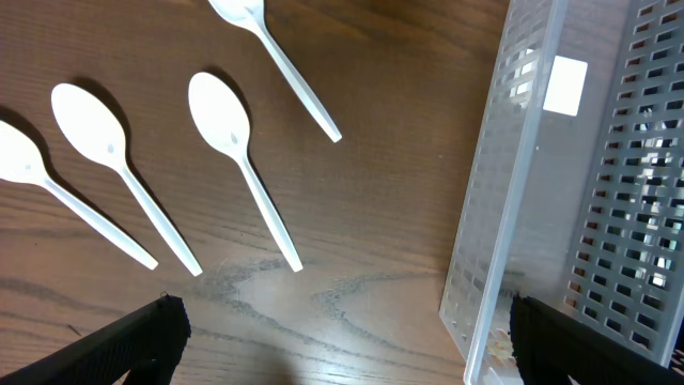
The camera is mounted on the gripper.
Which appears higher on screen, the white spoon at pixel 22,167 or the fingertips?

The white spoon at pixel 22,167

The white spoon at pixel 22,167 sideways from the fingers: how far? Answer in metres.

0.235 meters left

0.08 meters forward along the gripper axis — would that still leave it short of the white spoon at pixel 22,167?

Yes

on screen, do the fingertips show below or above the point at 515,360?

Above

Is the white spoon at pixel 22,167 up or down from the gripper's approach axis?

Down

